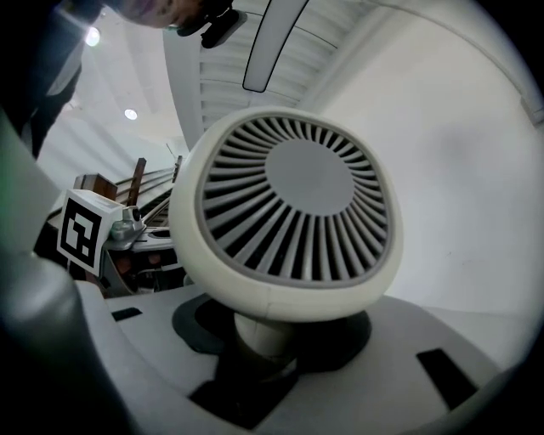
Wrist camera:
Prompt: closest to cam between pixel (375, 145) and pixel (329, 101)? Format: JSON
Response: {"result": "pixel (375, 145)"}

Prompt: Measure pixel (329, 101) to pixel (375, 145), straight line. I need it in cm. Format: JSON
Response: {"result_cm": 48.8}

